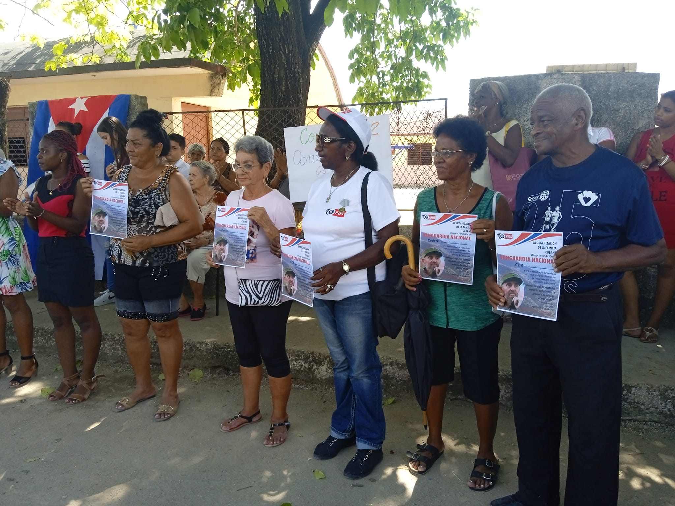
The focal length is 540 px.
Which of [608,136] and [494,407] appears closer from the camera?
[494,407]

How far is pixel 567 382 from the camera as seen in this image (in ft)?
7.91

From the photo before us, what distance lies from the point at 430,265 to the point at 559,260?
0.75 m

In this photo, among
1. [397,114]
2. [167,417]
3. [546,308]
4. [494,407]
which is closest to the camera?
[546,308]

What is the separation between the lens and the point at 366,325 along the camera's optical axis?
9.98ft

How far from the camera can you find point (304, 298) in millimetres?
3041

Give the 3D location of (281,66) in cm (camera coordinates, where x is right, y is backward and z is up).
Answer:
(-66, -638, 221)

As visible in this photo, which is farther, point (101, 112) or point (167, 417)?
point (101, 112)

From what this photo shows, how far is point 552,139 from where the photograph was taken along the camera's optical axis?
2.33 meters

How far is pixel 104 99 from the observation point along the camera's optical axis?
21.0 feet

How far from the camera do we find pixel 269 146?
3.47 metres

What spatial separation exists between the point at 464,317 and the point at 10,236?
3936 mm

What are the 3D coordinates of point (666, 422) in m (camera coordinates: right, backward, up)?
(2.20, -3.61, -1.14)

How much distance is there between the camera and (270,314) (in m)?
3.45

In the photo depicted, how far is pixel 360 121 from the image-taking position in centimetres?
299

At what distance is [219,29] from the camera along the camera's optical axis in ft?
27.7

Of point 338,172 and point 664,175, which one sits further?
point 664,175

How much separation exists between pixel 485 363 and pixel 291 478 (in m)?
1.32

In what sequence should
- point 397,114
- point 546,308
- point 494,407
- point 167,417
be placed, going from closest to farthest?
point 546,308 < point 494,407 < point 167,417 < point 397,114

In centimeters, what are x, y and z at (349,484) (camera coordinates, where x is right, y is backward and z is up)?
(7, -309, -132)

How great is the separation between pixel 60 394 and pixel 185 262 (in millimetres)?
1585

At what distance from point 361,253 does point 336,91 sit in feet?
69.3

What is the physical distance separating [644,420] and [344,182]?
263cm
